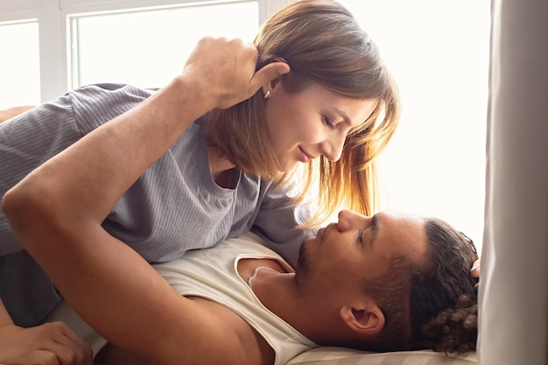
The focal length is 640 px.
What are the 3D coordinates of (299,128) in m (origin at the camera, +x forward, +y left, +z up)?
(1.29, -0.05, 0.11)

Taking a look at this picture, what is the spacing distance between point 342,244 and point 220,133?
13.7 inches

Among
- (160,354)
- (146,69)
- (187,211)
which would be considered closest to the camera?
(160,354)

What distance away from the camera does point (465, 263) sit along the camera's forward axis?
1.19 metres

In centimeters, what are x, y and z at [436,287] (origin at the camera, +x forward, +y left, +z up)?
(115, -29, -19)

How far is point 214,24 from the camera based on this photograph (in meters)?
2.08

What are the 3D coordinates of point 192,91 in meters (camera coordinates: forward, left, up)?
(1.14, 0.15, 0.16)

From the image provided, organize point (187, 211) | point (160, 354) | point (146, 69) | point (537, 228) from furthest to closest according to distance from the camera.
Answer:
point (146, 69) → point (187, 211) → point (160, 354) → point (537, 228)

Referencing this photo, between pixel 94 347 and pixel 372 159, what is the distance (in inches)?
29.6

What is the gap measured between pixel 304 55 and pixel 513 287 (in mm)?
844

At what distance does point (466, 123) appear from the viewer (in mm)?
1710

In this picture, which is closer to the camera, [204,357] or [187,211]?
[204,357]

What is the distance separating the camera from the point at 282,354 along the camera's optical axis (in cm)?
115

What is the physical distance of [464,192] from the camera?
67.7 inches

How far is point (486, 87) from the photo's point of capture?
1.68 m

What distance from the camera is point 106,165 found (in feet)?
3.22

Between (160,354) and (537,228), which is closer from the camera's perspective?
(537,228)

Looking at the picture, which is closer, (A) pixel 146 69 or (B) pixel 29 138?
(B) pixel 29 138

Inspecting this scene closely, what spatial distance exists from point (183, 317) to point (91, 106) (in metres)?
0.44

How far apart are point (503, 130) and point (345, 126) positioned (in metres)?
0.78

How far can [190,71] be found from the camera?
1179 mm

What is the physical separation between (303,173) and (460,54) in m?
0.55

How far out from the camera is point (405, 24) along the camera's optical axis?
179cm
